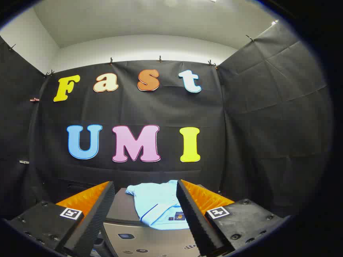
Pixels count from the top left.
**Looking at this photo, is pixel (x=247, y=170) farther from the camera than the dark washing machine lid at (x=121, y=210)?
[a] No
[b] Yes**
b

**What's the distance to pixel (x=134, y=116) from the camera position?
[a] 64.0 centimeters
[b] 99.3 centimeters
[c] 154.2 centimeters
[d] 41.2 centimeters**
b

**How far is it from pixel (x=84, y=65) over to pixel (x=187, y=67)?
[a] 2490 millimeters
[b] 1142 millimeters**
b

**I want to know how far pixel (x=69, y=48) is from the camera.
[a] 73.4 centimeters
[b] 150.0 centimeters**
b

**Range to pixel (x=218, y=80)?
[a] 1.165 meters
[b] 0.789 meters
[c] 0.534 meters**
a

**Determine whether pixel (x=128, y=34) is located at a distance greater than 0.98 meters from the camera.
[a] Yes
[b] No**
a

